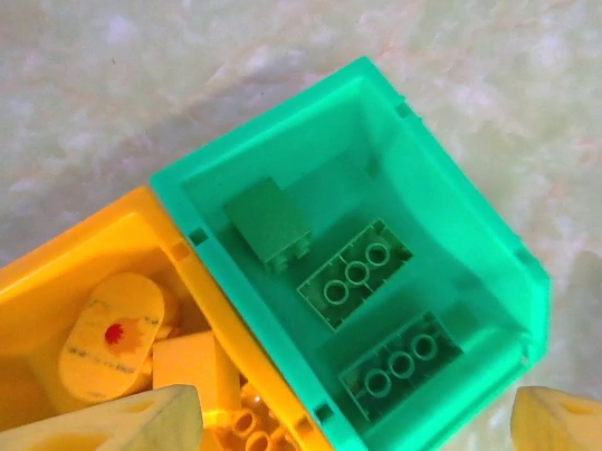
<question>what sideways move puts the gripper in line with the orange rectangular bin at (41, 290)? Answer in cm.</question>
<answer>Left: 13.6 centimeters.</answer>
<question>How far should I advance the hand so its fingertips are level with the orange rectangular bin at (41, 290)? Answer in cm.</question>
<answer>8.3 centimeters.</answer>
